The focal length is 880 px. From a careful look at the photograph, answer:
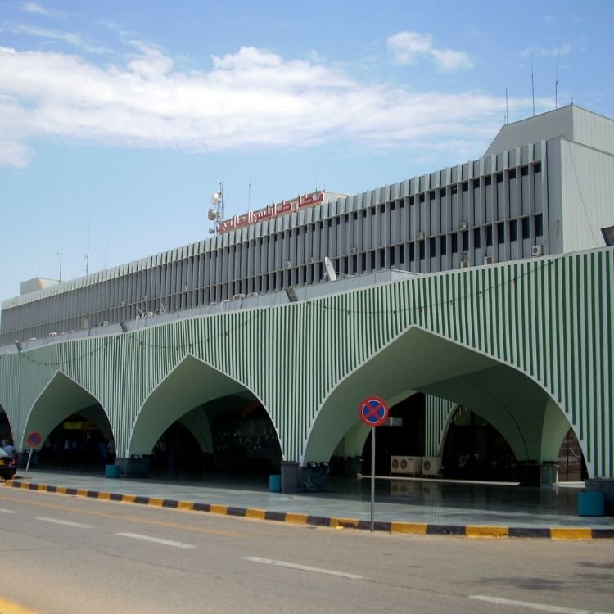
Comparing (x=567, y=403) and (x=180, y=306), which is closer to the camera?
(x=567, y=403)

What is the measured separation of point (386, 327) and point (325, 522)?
5835 millimetres

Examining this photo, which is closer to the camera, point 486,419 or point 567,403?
point 567,403

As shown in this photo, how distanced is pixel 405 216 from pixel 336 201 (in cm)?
532

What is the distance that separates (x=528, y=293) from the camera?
1719 centimetres

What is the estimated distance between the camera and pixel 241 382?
81.3 feet

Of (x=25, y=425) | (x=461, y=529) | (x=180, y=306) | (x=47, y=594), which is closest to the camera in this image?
(x=47, y=594)

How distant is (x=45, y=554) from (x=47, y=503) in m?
9.33

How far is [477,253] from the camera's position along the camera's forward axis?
39.1 metres

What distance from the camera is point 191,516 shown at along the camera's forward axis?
54.4 ft

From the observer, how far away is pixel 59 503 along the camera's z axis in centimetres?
1919

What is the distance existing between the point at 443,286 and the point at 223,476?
1718 centimetres

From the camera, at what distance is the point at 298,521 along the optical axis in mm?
16031

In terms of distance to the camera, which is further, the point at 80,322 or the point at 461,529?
the point at 80,322

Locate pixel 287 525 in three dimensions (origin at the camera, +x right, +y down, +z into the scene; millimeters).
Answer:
(-337, 3825, 15477)

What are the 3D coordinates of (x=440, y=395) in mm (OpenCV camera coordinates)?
(4319, 2866, 28484)

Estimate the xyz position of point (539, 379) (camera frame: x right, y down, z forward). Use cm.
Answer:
(446, 139, 1691)

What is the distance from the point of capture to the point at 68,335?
34.4m

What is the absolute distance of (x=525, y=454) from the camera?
28.9m

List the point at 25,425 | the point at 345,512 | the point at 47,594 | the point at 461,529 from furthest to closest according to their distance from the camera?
the point at 25,425, the point at 345,512, the point at 461,529, the point at 47,594

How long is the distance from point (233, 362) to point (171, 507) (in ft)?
20.6

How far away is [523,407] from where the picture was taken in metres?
28.1

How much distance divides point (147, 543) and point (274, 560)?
2.32m
